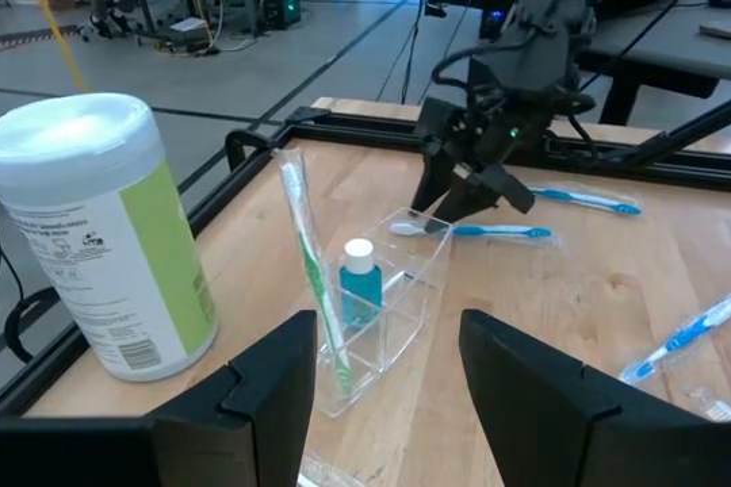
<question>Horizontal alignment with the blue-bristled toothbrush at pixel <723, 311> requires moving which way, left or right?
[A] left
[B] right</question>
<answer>B</answer>
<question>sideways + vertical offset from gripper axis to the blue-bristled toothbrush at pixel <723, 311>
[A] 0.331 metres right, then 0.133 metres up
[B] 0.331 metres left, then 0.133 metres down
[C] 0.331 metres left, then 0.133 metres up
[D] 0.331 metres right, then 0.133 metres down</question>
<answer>D</answer>
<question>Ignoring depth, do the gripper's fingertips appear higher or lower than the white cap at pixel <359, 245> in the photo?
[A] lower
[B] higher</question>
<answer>A</answer>
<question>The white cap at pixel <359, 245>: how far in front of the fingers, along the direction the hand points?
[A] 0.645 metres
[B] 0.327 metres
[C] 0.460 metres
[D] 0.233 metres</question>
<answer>D</answer>
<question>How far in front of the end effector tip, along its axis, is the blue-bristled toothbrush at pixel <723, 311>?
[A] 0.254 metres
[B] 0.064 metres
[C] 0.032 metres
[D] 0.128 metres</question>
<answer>A</answer>
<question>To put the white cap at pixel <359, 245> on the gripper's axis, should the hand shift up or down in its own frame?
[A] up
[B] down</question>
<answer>B</answer>
